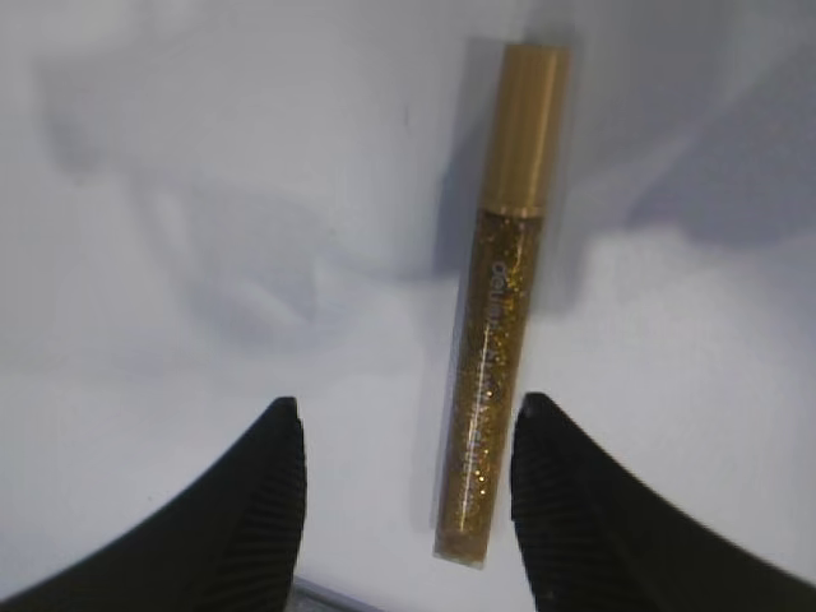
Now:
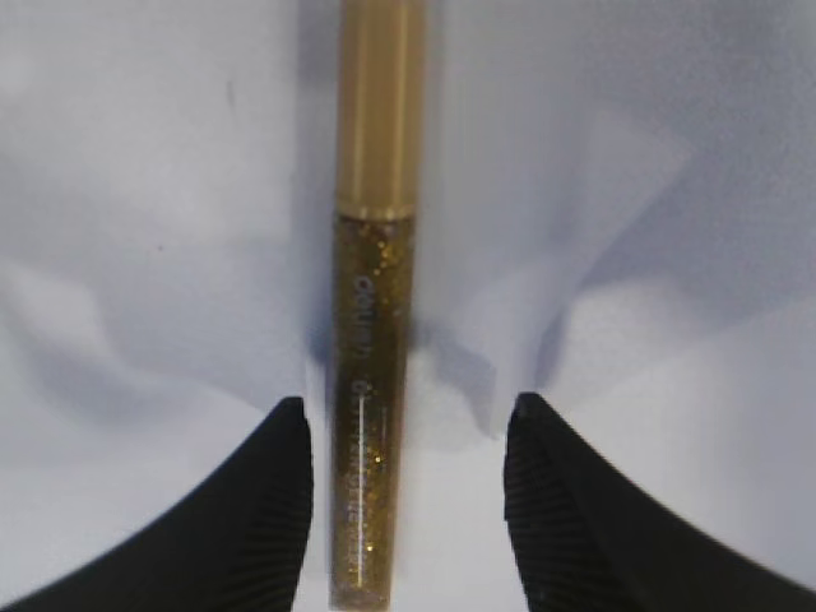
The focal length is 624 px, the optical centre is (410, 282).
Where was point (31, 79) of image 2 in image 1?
[256, 97]
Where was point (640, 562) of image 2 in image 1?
on the gripper
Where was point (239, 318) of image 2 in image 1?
[387, 293]
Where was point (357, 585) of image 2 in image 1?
[462, 532]
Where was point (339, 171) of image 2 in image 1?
[487, 177]
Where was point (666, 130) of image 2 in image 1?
[760, 156]
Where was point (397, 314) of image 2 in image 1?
[522, 295]
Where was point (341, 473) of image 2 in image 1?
[460, 429]
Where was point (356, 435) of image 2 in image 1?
[477, 395]
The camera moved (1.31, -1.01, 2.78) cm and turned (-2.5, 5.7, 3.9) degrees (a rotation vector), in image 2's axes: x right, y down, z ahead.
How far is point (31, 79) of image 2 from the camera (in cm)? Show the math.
In image 1: (256, 97)
Lens distortion: small
Corrected for the turn = (256, 97) rotated by (2.5, -5.7, -3.9) degrees = (172, 74)
Shift in x = 172 - 31 = 141 px
Pixels from centre = 172 - 410 = -238 px
Depth = (focal length × move right - pixels from centre × move ahead) / shift = (624 × 1.31 - (-238) × 2.78) / 141 = (817.44 - (-661.64)) / 141 = 1479.08 / 141 = 10.5 cm
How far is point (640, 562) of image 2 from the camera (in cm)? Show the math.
In image 1: it moves with the camera, so can't triangulate
Depth ≈ 6.7 cm
